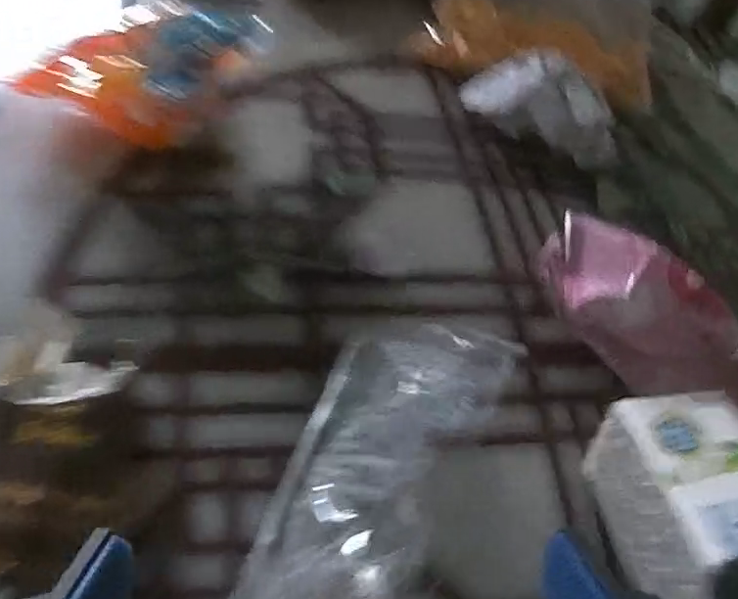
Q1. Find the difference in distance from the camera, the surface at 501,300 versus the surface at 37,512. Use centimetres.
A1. ~11.2cm

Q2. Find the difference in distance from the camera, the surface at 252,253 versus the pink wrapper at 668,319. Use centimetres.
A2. ~4.1cm

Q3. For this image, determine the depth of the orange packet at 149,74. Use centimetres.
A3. ~23.1cm

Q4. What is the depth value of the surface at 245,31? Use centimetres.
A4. ~23.5cm

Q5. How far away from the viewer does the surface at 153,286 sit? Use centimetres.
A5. ~22.8cm

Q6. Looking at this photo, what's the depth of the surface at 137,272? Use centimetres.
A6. ~23.0cm

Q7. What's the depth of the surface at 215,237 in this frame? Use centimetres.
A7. ~24.8cm

